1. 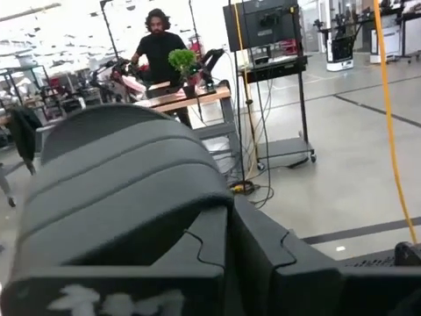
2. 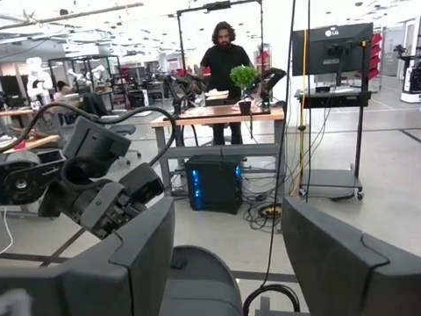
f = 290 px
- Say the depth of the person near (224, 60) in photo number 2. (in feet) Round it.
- The depth is 9 feet.
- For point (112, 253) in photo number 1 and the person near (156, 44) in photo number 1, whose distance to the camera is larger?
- The person near (156, 44) in photo number 1, by depth.
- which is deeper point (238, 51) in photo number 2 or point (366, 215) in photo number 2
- My answer is point (238, 51) in photo number 2.
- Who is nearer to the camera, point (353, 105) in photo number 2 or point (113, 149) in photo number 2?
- Point (113, 149) in photo number 2 is closer.
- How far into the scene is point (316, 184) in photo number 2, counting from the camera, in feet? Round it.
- About 9 feet from the camera.
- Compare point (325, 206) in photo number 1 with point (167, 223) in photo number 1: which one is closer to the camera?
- Going with point (167, 223) in photo number 1.
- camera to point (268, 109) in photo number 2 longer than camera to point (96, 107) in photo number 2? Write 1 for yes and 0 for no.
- 0
